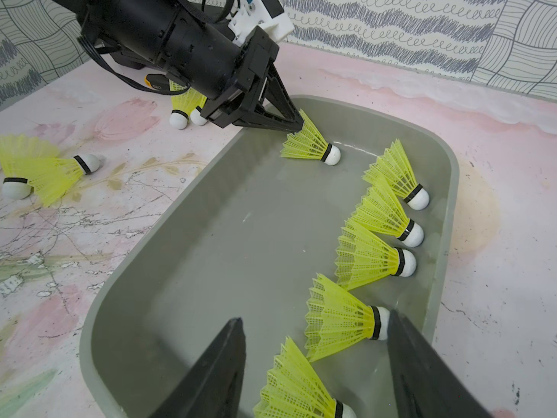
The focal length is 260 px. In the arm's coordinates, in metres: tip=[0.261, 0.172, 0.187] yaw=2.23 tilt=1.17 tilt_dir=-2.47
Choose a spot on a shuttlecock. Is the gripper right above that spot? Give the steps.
Shuttlecock: pixel (293, 394)
Where the gripper would land: (319, 376)
Gap right in the image ≈ -0.018 m
Gap up in the image ≈ -0.012 m
Image right, in the arm's axes = (cos(yaw), sin(yaw)) = (cos(2.23), sin(2.23)) = (-0.612, 0.790)
Image up, in the arm's axes = (-sin(yaw), cos(yaw)) = (-0.790, -0.612)
Move = gap right · image right + gap up · image up = -0.018 · (-0.612, 0.790) + (-0.012) · (-0.790, -0.612) = (0.020, -0.007) m
Target = tip + move = (0.261, 0.172) + (0.020, -0.007) = (0.281, 0.165) m
Length of the move = √(0.020² + (-0.007)²) = 0.021 m
Lined up (within 0.02 m)? 0.021 ≥ 0.02, so no
